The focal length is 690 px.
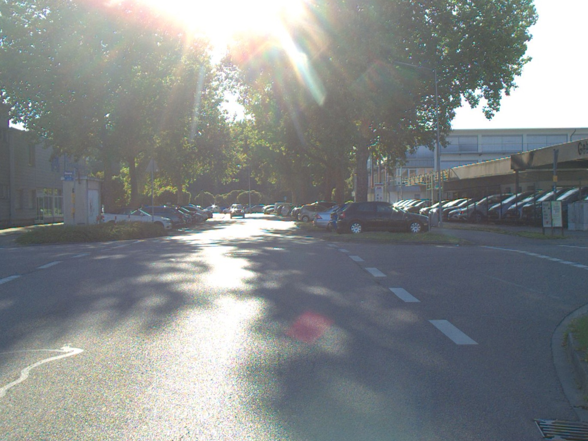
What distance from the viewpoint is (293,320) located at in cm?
909

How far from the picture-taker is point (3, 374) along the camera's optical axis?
252 inches

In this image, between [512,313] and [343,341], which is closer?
[343,341]

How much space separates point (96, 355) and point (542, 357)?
4609 mm

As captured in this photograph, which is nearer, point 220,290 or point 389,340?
point 389,340

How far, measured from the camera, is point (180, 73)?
47579 millimetres

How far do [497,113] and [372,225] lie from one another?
13528 mm

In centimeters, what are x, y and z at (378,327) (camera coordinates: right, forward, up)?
(108, 885, -129)

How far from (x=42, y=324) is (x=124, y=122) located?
3697cm

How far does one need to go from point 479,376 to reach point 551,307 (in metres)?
4.22

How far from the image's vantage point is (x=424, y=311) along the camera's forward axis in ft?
32.5

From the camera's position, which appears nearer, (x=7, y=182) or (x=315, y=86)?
(x=315, y=86)

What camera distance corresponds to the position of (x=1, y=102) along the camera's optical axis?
38.4 meters

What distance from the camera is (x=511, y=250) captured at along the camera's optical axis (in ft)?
66.2

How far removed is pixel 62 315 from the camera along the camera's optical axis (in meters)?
9.74

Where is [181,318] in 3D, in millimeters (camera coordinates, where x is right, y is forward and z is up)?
(-1496, 9219, -1250)

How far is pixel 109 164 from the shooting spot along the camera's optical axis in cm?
4631

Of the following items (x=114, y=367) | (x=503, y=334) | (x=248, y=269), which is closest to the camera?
(x=114, y=367)

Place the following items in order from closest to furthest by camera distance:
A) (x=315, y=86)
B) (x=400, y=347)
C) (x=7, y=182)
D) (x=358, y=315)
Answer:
(x=400, y=347), (x=358, y=315), (x=315, y=86), (x=7, y=182)

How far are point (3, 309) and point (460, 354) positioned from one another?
6.81 metres

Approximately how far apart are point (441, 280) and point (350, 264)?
3275mm

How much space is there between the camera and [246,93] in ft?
165

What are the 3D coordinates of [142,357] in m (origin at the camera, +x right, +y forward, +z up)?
(-1.52, 6.93, -1.31)
